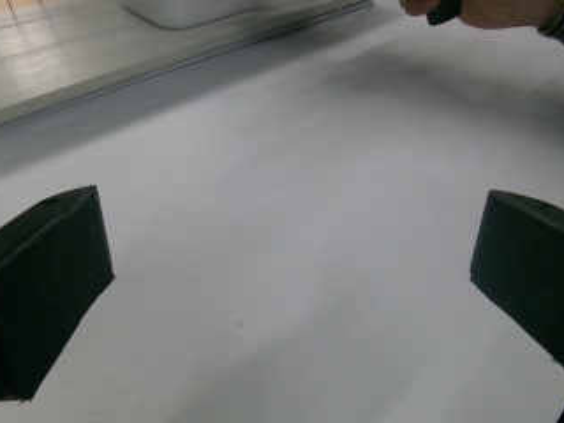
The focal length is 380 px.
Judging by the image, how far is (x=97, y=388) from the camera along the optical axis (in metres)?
0.137

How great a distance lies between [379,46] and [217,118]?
181mm

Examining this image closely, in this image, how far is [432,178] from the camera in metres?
0.230

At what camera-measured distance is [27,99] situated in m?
0.233

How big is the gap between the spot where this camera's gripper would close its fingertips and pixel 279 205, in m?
0.095

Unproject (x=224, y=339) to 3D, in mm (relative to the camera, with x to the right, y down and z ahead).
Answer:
(-23, 52, 154)

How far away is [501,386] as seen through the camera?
15.0 centimetres

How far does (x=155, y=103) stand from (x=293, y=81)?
10.5 cm

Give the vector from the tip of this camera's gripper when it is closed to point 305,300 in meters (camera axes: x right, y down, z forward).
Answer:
(0.006, 0.037, 0.057)

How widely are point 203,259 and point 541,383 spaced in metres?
0.147

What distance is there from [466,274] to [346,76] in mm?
187

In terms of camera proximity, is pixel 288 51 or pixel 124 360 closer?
pixel 124 360

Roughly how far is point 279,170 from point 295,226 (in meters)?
0.044

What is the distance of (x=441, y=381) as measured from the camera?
0.149 metres

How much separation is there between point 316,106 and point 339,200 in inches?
3.65

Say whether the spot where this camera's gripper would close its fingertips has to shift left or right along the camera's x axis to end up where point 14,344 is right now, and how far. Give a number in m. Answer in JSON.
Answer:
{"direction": "left", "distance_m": 0.048}

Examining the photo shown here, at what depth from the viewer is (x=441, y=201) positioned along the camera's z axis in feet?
0.714

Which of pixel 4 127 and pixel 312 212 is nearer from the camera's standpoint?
pixel 312 212

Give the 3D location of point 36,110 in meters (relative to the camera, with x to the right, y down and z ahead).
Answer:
(-0.159, -0.065, 0.238)

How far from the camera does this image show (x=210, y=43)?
30.1 centimetres

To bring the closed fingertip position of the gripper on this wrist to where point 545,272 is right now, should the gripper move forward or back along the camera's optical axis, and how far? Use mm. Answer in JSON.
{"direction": "back", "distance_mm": 35}

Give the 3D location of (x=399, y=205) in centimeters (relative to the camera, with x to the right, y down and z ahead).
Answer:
(6.4, -0.3, 21.3)

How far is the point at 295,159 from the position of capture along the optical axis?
23.4 centimetres

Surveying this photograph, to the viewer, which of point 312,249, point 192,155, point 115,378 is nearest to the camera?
point 115,378

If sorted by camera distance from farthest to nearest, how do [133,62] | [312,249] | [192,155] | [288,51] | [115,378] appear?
[288,51] > [133,62] > [192,155] > [312,249] > [115,378]

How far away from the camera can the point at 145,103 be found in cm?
26.4

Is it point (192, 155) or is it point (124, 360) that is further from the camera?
point (192, 155)
